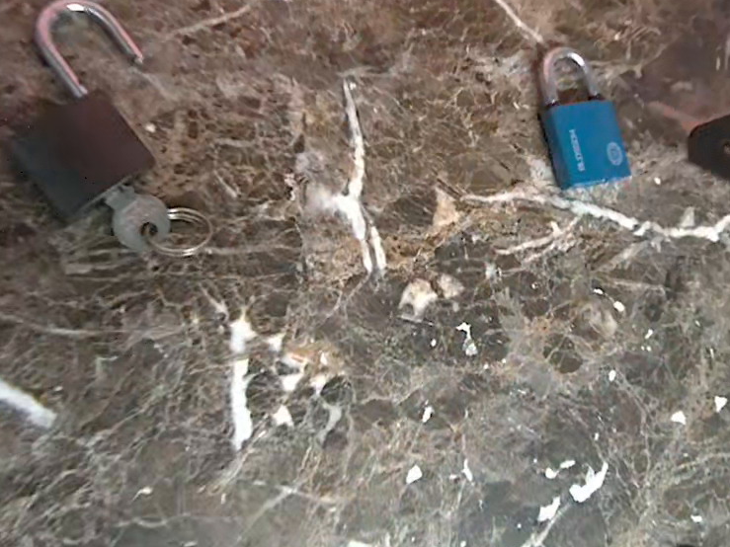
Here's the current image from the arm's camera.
At its longest, the blue padlock at x=580, y=127 measures roughly 0.068 m.
The silver shackle at x=59, y=8 and the black padlock at x=79, y=152 sit about 0.047 m from each other.
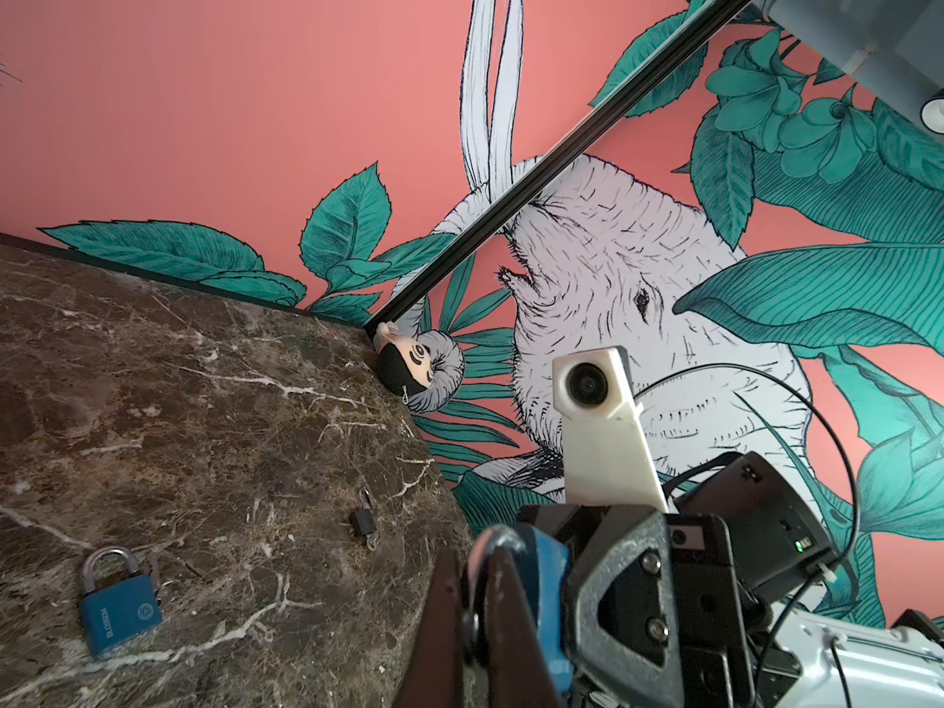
At its longest, the padlock at x=119, y=610 measures roughly 0.064 m.
